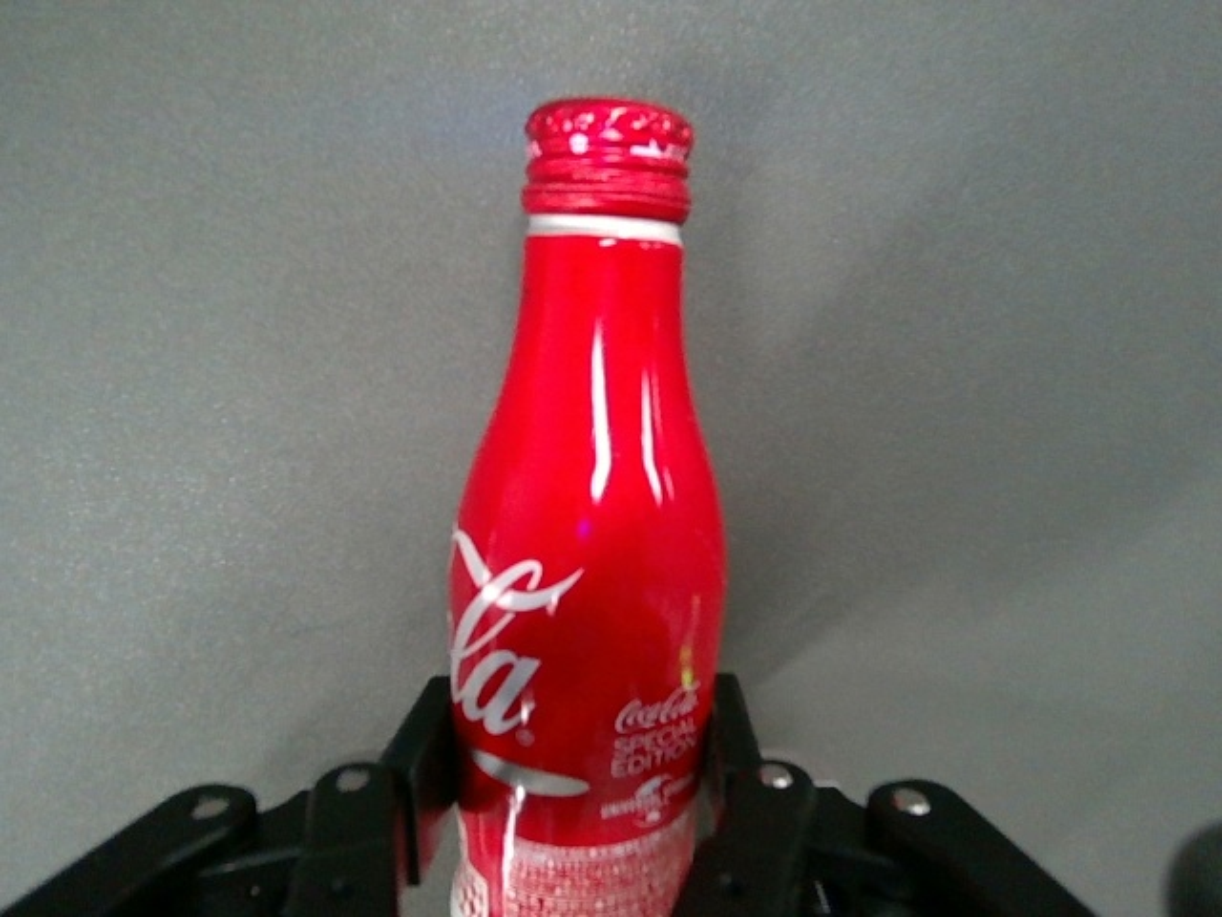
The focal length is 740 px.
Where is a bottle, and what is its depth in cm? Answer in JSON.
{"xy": [592, 478], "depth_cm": 11.1}
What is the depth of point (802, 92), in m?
0.146
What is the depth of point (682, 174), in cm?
11.6
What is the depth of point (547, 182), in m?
0.112
